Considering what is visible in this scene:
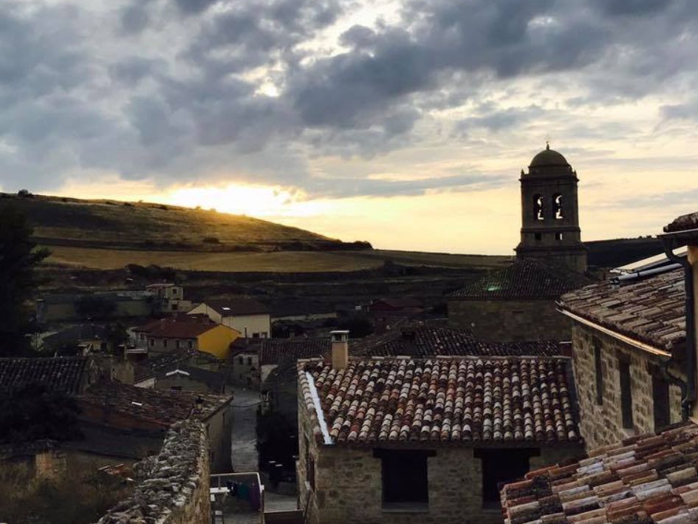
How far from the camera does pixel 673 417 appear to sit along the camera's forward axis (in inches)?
341

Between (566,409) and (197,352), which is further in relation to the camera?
(197,352)

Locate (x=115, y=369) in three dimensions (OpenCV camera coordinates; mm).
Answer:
(-8306, 3842, 30233)

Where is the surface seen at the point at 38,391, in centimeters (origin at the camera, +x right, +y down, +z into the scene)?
(-811, 337, 2224)

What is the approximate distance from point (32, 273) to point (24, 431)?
79.3 ft

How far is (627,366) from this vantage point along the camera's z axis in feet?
34.4

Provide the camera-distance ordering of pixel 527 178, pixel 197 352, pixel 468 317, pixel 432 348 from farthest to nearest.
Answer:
pixel 197 352, pixel 527 178, pixel 468 317, pixel 432 348

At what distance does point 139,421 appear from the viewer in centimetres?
2073

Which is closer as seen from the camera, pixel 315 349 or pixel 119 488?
pixel 119 488

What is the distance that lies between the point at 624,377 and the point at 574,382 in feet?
15.0

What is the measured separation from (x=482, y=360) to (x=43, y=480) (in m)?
8.27

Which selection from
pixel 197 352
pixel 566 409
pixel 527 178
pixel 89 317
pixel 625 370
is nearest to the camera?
pixel 625 370

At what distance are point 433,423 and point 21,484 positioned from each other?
6.60 meters

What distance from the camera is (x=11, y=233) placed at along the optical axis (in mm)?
42150

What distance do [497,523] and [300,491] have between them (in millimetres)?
4714

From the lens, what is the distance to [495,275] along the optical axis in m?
38.7

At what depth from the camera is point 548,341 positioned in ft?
109

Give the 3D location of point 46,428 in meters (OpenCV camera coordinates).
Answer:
(-7.15, 3.93, 20.15)

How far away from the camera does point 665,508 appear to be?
20.0ft

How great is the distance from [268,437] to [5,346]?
55.1ft

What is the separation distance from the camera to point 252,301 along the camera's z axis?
7652 cm

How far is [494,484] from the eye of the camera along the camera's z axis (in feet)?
45.4

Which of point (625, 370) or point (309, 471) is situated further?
point (309, 471)
